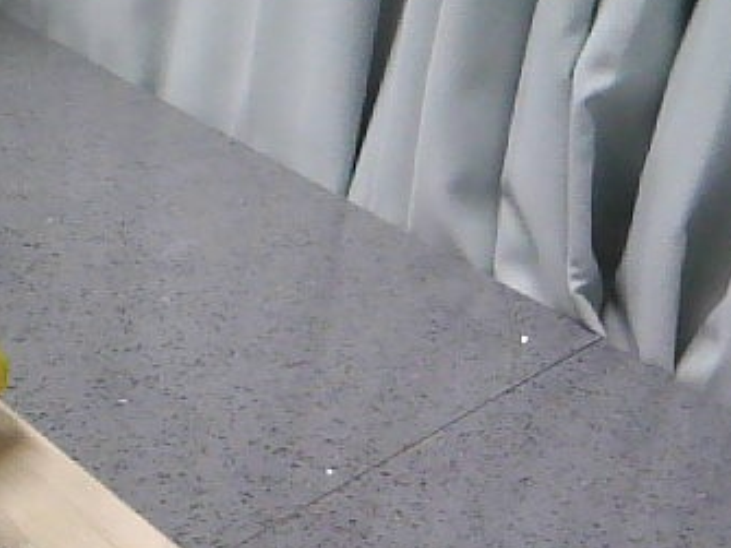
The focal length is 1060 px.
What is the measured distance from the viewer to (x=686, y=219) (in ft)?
1.786

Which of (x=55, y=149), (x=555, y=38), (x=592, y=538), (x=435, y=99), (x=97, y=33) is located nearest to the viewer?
(x=592, y=538)

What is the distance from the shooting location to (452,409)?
1.658 ft

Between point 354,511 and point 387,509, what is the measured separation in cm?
1.4

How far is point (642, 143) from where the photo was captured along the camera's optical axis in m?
0.570

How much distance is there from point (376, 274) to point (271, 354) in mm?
122

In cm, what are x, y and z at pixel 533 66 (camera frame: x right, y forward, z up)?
(9.2, 59.0, 11.3)

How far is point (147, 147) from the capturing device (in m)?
0.711

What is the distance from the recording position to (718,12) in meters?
0.512

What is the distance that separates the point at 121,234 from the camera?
0.592 meters

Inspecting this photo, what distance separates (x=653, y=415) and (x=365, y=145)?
26.5 centimetres

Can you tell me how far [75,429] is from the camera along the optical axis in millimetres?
429

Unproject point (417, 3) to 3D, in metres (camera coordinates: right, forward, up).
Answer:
(0.031, 0.632, 0.157)

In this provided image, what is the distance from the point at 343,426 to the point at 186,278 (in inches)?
5.56

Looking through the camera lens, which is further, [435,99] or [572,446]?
[435,99]

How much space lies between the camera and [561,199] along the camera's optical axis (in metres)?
0.596

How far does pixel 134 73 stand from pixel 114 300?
337 millimetres

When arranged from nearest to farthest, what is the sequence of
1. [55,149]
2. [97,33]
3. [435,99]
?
[435,99], [55,149], [97,33]

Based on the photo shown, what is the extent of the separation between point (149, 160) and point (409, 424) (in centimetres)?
29.7

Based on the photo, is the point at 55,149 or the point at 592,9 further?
the point at 55,149

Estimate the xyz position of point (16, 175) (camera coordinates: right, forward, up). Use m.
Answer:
(-0.202, 0.628, 0.056)

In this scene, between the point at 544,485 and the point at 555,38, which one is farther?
the point at 555,38

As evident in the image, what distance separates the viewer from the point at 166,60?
81.2 centimetres
